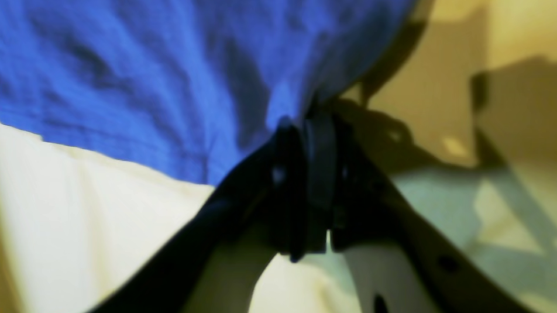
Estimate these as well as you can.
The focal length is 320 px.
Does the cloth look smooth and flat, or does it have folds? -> The cloth has soft folds and creases running through it.
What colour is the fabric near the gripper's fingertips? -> Blue
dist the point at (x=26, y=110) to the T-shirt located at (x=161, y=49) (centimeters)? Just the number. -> 15.2
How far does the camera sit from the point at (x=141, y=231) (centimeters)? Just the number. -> 22.9
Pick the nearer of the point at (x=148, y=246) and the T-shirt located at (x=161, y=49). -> T-shirt located at (x=161, y=49)
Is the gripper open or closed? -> The gripper looks closed, with its fingertips together at the cloth.
